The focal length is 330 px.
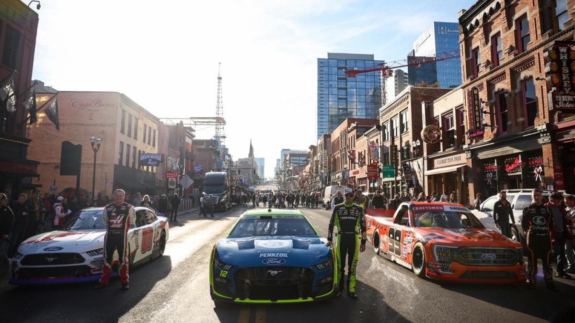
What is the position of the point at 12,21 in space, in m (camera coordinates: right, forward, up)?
(-15.02, 18.12, 7.65)

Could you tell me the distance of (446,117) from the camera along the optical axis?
2630 centimetres

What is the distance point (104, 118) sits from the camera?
29.5 meters

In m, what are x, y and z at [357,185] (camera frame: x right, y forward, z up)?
(10.23, 48.34, -3.49)

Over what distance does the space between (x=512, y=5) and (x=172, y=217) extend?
25.0 meters

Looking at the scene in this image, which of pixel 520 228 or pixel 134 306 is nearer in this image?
pixel 134 306

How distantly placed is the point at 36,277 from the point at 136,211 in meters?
2.46

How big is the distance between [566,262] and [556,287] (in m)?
2.28

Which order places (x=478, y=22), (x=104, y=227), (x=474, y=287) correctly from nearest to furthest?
(x=474, y=287) < (x=104, y=227) < (x=478, y=22)

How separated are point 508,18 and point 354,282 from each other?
66.8 feet

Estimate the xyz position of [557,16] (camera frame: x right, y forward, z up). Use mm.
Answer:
(12959, 15914, 6945)

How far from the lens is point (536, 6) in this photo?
16688mm

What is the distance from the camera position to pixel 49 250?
6148 mm

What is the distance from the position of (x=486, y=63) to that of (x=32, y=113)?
87.7ft

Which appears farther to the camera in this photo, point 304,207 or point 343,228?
point 304,207

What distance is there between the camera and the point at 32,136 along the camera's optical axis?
28500 mm

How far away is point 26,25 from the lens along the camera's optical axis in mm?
19062

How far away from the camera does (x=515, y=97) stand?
1836 cm

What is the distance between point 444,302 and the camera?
17.5 ft

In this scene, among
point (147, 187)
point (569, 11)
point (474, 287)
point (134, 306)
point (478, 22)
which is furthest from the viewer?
point (147, 187)

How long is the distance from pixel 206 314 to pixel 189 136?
5514 centimetres

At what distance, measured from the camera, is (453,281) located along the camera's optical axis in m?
6.25

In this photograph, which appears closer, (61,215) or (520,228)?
(520,228)
